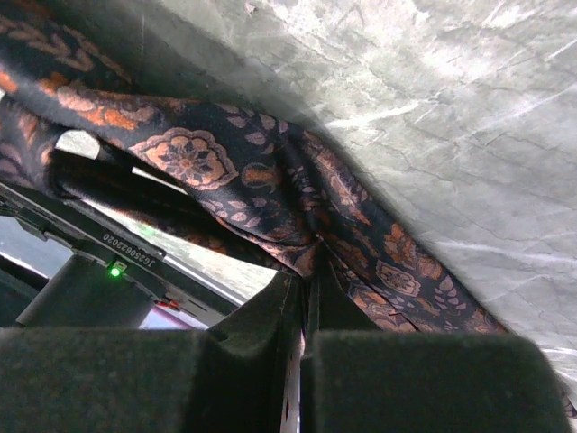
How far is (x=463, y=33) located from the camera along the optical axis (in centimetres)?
6.2

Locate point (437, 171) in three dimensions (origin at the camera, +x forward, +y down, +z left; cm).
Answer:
(8.9, -1.0, -3.5)

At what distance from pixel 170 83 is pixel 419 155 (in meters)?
0.069

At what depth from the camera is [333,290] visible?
0.339ft

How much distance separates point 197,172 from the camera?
99 mm

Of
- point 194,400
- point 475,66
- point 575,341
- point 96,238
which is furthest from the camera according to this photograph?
point 96,238

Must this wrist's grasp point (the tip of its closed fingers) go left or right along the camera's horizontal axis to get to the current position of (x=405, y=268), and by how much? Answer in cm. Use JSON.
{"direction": "right", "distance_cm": 2.9}

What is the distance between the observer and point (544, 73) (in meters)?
0.060

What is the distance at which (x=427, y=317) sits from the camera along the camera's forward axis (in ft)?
0.452

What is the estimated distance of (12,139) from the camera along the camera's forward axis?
0.382 feet

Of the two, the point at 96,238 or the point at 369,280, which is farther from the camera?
the point at 96,238

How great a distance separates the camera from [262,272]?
19.9 cm

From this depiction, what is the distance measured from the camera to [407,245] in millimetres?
114

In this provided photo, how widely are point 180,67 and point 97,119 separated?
0.078 ft

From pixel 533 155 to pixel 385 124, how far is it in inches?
1.20

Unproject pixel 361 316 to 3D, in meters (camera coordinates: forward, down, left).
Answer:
(0.086, 0.022, -0.016)

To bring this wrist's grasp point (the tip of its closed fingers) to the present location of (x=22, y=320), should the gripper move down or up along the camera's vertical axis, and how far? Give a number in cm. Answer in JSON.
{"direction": "down", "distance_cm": 4.1}

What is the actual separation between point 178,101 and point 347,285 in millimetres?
85

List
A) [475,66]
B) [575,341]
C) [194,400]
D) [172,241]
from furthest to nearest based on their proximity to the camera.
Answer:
1. [172,241]
2. [575,341]
3. [475,66]
4. [194,400]

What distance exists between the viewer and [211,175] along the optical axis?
10.0cm

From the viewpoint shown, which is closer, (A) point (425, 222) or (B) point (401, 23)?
(B) point (401, 23)

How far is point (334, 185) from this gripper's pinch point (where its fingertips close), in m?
0.052

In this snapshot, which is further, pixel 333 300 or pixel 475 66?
pixel 333 300

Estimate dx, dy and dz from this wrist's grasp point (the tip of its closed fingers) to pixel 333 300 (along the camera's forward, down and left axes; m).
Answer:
(-0.053, 0.003, -0.003)

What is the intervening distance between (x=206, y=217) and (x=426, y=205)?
7.0 centimetres

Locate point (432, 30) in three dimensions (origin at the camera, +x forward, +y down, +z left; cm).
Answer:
(6.4, -3.1, -2.4)

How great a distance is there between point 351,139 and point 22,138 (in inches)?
3.59
